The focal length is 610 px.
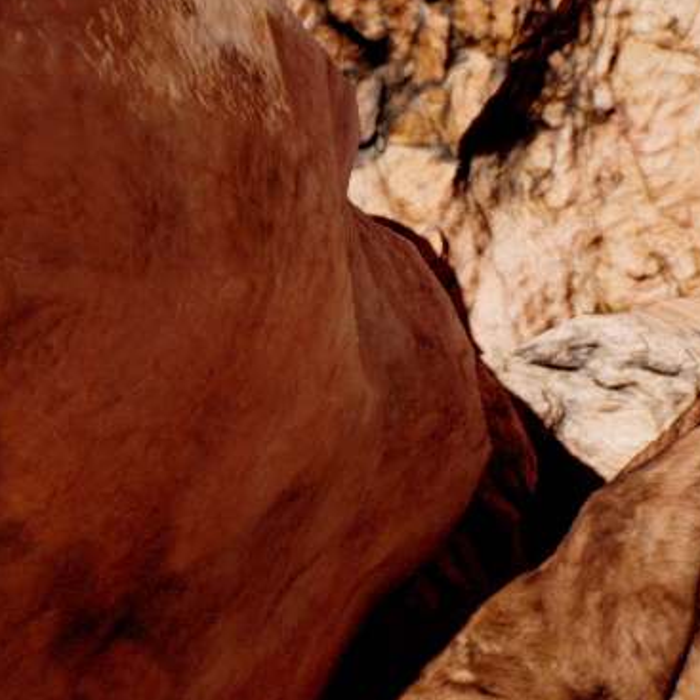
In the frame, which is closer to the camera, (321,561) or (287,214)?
(287,214)

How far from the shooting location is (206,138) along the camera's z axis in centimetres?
262

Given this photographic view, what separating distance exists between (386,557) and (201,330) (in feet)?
14.7

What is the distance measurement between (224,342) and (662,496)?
5861 millimetres

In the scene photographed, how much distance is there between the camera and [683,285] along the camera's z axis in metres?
23.4

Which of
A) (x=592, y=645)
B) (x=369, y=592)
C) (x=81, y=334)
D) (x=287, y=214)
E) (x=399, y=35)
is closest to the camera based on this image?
(x=81, y=334)

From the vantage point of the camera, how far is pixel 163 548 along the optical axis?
3.36 meters

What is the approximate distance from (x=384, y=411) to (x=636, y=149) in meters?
20.6

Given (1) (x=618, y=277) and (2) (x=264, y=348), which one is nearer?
(2) (x=264, y=348)

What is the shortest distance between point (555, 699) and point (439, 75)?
19370 mm

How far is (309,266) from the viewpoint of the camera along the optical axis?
3476 millimetres

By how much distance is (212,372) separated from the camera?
2916mm

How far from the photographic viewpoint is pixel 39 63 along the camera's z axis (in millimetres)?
1873

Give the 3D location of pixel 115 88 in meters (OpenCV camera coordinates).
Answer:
(-0.86, -0.95, 2.16)

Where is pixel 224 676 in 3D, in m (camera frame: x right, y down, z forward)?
(-0.87, 2.22, 4.09)

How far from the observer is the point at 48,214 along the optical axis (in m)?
1.90

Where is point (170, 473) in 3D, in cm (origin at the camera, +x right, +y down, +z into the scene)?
(-91, 63, 301)

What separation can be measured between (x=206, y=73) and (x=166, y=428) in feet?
5.40

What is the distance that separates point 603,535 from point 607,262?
59.2ft

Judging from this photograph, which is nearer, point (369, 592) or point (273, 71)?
point (273, 71)

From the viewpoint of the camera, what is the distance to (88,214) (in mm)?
2039

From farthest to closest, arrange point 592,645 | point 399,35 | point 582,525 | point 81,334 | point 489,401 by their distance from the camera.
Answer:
point 399,35
point 489,401
point 582,525
point 592,645
point 81,334

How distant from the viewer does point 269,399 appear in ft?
11.5
